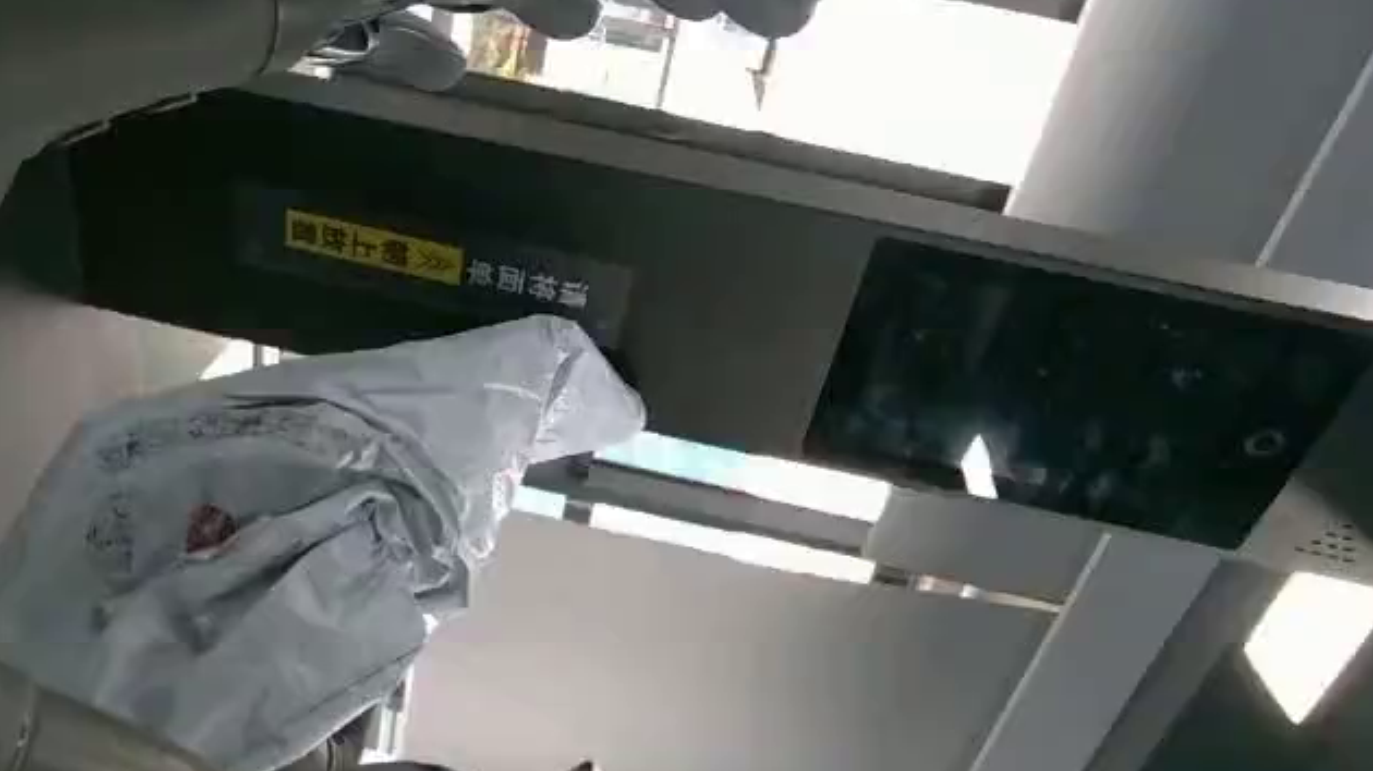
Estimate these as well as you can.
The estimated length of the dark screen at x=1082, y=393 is 8.9 inches.
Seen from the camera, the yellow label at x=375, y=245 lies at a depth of 19.0 inches.
